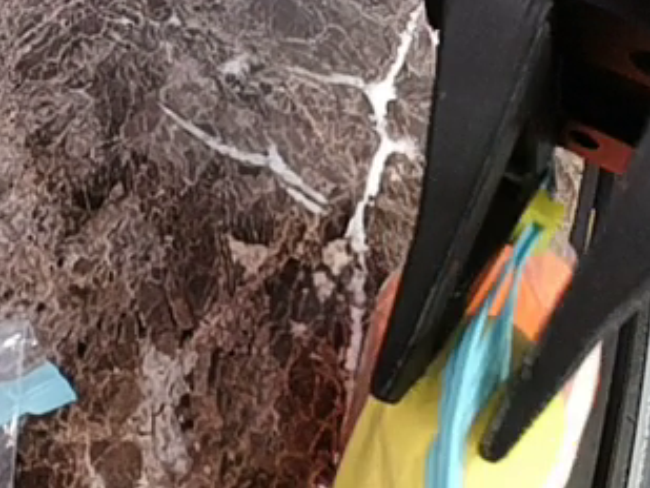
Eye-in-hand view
**In this picture, how far from the camera is pixel <45, 446>? (in mm)**
191

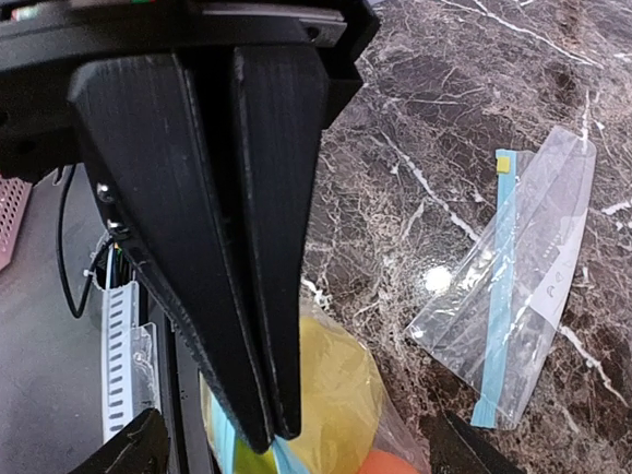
**In this picture, how far from the camera is pixel <166, 48>? (in mm)**
55

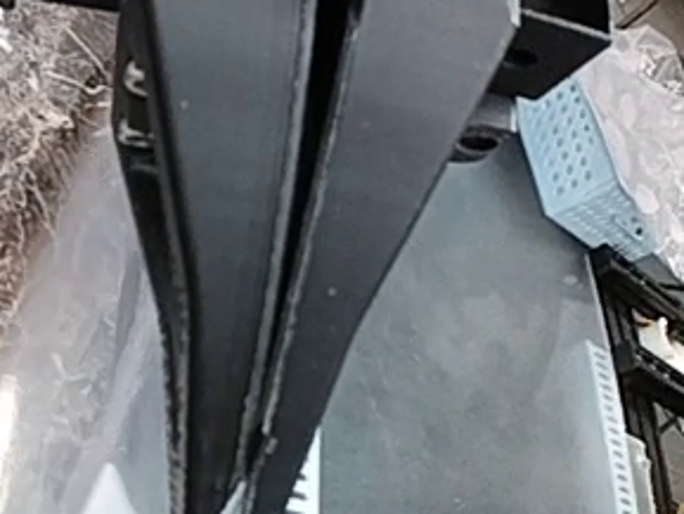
**In this picture, how far from the camera is pixel <211, 354>? (in mm)**
89

